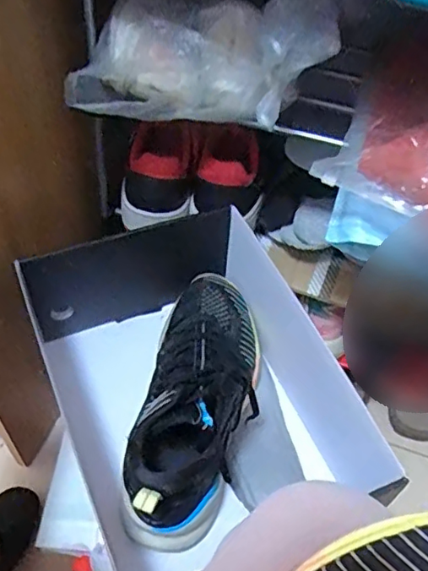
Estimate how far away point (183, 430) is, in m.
0.487
